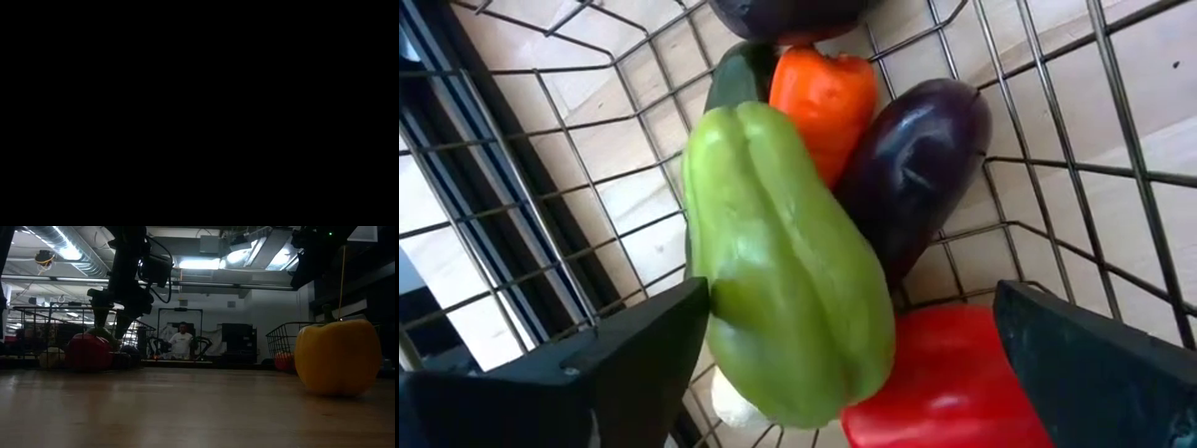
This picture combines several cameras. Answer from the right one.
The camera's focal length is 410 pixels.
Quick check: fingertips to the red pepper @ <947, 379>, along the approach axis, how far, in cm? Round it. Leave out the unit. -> 2
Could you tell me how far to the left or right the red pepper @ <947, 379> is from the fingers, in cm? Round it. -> 4 right
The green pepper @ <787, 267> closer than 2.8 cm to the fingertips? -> yep
